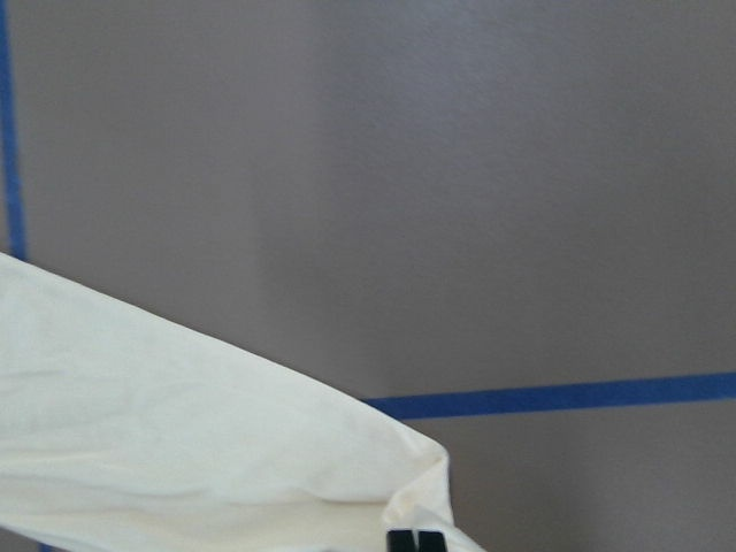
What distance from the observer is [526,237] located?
222 mm

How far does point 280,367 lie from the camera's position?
24.3cm

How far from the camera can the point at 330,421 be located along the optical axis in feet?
0.77

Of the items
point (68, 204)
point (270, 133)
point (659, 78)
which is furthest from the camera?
point (68, 204)

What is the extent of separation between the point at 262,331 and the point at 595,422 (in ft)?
0.49

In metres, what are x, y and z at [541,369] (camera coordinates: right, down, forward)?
(0.071, 0.040, 0.220)

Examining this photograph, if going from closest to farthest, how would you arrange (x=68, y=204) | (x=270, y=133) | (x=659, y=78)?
1. (x=659, y=78)
2. (x=270, y=133)
3. (x=68, y=204)

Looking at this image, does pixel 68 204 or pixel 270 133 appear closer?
pixel 270 133

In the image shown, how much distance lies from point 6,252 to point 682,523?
341 mm

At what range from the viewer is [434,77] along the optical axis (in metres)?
0.23

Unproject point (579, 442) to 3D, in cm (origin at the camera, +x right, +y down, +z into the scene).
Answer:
(8.5, 6.8, 21.7)

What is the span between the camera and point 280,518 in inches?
9.44

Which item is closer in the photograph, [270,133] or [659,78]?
[659,78]

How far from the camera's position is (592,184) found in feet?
0.71

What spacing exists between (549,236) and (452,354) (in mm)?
64

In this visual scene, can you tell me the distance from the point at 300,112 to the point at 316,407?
0.13m

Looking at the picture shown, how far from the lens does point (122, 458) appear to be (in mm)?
258

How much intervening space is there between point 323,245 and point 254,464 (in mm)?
104

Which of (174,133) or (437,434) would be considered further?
(174,133)

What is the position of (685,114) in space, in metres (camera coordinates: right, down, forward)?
(0.125, -0.063, 0.209)

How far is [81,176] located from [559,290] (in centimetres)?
23.7

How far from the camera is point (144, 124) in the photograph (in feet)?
0.86

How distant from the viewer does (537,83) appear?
221 mm
